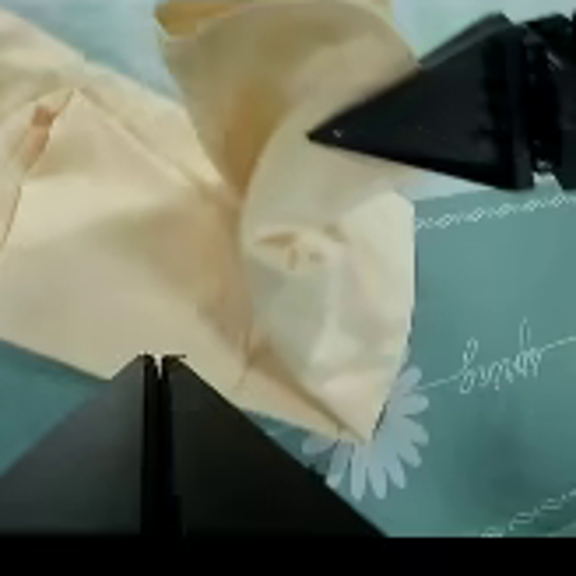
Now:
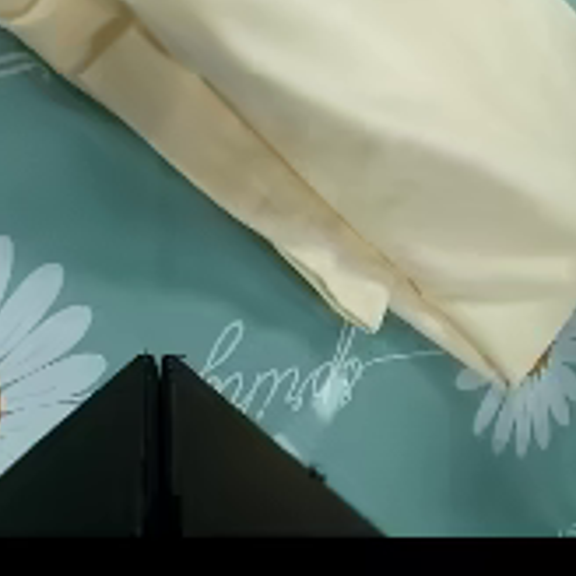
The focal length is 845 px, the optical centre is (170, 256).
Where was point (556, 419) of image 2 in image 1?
[407, 462]
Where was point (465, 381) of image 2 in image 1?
[311, 446]
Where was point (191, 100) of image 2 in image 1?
[24, 297]
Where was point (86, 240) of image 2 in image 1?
out of view
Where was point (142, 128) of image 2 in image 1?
out of view
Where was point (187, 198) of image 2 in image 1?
[37, 364]
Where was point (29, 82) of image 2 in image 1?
out of view
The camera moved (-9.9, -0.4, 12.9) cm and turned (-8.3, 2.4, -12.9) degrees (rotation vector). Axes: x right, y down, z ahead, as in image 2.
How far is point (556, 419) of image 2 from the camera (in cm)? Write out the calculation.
In image 1: (407, 462)
Lens distortion: small
Without the rotation = (407, 462) rotated by (8.3, -2.4, 12.9) degrees = (327, 377)
Shift in x = 327 - 556 = -229 px
Pixels from centre = 327 - 170 = 157 px
Depth = (focal length · move right - pixels from centre · move ahead) / shift = (845 · (-9.9) - 157 · 12.9) / (-229) = (-8365.5 - 2025.3) / (-229) = -10390.8 / (-229) = 45.4 cm
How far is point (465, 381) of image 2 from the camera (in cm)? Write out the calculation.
In image 1: (311, 446)
Lens distortion: small
Without the rotation = (311, 446) rotated by (8.3, -2.4, 12.9) degrees = (241, 343)
Shift in x = 241 - 465 = -224 px
Pixels from centre = 241 - 170 = 71 px
Depth = (focal length · move right - pixels from centre · move ahead) / shift = (845 · (-9.9) - 71 · 12.9) / (-224) = (-8365.5 - 915.9) / (-224) = -9281.4 / (-224) = 41.4 cm
